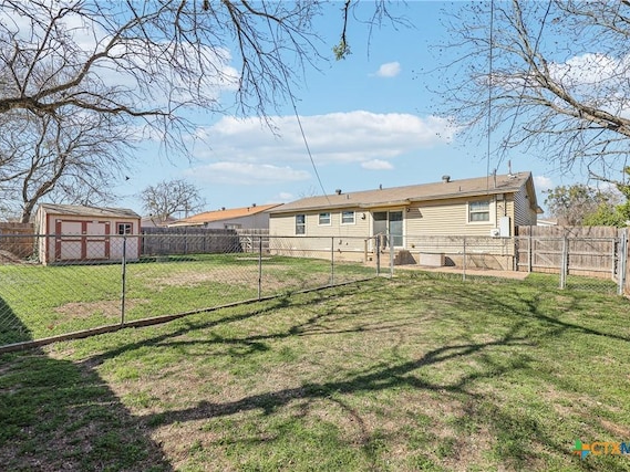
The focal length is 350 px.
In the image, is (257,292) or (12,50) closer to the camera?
(12,50)

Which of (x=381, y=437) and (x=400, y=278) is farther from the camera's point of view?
(x=400, y=278)

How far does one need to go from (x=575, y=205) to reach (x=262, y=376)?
34.4m

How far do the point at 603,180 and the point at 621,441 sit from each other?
429cm

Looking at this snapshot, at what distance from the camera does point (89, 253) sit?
15618mm

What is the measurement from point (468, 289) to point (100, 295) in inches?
334

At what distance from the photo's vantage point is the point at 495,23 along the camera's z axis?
537 centimetres

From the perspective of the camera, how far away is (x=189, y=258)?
54.5ft

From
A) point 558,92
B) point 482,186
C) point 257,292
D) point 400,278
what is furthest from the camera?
point 482,186

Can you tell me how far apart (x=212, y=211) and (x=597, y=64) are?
146 feet

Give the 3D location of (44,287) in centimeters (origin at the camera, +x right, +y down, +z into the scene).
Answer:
(-621, 120, 807)

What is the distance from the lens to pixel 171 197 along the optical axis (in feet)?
144

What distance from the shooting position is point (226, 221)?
107ft

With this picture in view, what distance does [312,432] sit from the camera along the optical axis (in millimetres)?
2509

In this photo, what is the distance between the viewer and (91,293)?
764 cm

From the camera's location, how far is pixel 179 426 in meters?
2.60

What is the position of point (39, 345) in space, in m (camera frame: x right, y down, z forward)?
(-3.41, 1.36, 4.35)

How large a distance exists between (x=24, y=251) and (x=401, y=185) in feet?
62.7

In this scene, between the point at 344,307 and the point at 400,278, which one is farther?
the point at 400,278

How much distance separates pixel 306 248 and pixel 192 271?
362 inches

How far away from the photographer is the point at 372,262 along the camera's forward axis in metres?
15.8

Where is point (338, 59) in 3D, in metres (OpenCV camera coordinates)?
(0.25, -1.91, 3.84)

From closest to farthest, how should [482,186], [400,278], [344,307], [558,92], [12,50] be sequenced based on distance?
[12,50] → [558,92] → [344,307] → [400,278] → [482,186]
